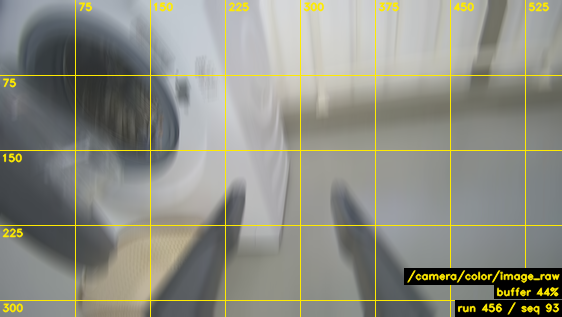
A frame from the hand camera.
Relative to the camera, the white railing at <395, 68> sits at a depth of 105.0cm.
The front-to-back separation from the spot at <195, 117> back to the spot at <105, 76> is 18.1cm.
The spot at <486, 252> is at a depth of 46.0cm.
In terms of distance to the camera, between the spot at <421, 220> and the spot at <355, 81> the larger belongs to the spot at <355, 81>.
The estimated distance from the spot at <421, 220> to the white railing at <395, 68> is 80.4cm.
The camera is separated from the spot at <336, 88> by 121.6cm.
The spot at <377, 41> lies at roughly 103.5cm from the camera.
